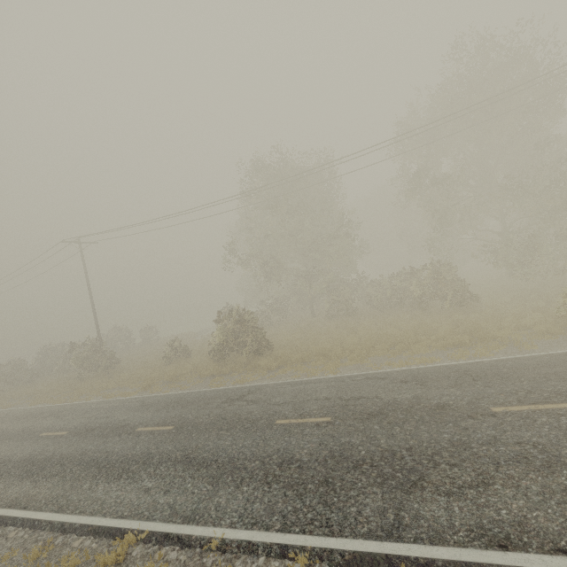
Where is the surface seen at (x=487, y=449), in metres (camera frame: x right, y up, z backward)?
(4.17, -3.39, -5.79)

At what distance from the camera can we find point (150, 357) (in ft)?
91.6

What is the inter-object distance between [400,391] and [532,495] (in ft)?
14.5

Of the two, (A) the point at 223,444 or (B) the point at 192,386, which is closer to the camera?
(A) the point at 223,444

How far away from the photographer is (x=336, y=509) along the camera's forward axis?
5289 millimetres

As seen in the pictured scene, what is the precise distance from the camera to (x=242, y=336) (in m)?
18.3

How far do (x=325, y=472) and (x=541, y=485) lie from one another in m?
3.80

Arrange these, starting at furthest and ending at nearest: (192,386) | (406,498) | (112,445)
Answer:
(192,386) → (112,445) → (406,498)

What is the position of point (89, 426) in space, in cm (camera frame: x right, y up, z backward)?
(-850, -625, -1239)

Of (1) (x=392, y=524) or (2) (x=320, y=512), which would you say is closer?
(1) (x=392, y=524)

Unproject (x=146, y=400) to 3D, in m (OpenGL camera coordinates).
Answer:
(-6.91, -5.93, -14.31)

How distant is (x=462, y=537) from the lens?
4.31m

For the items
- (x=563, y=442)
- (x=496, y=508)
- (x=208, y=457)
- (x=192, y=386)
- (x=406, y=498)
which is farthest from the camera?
(x=192, y=386)

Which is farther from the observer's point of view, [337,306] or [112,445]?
[337,306]

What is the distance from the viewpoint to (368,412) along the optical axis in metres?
8.22

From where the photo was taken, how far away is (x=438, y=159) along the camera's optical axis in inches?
929

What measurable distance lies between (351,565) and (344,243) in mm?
20453

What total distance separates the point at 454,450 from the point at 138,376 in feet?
68.6

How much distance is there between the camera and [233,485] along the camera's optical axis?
656 centimetres

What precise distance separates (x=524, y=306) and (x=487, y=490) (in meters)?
13.8

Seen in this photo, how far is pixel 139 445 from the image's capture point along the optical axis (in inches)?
376
